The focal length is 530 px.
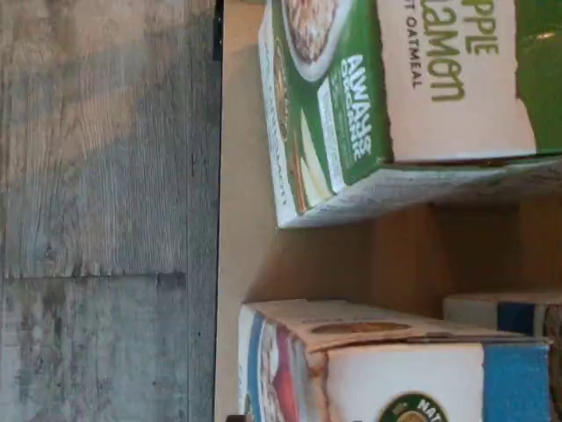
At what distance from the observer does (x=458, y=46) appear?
0.480 ft

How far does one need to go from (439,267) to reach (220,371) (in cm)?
15.5

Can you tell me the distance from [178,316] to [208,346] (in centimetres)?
3.2

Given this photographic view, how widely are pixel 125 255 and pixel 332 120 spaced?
27.3cm

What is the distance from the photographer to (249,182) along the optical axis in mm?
339

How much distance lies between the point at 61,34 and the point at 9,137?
90 mm

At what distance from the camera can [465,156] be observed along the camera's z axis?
143 mm

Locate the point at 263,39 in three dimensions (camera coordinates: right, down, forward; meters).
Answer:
(-0.014, -0.103, 0.303)

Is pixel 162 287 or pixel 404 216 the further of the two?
pixel 162 287

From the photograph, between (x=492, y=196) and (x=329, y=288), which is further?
(x=329, y=288)

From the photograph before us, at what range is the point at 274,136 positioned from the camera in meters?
0.295

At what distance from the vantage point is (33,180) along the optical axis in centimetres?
40.1

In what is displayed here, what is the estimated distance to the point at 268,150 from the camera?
34.2cm

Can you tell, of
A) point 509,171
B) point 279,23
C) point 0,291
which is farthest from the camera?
point 0,291

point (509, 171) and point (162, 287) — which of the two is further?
point (162, 287)

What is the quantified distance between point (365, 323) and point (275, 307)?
0.114m

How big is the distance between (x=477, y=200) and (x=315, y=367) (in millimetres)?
226

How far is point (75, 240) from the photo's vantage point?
0.399m

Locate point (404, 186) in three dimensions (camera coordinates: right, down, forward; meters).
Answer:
(0.038, -0.011, 0.172)

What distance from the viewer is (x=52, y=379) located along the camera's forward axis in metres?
0.386

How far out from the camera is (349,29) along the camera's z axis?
150 mm

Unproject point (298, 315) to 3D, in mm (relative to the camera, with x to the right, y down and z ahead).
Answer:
(4, 38, 211)

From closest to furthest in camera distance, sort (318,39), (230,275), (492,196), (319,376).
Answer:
1. (319,376)
2. (318,39)
3. (492,196)
4. (230,275)
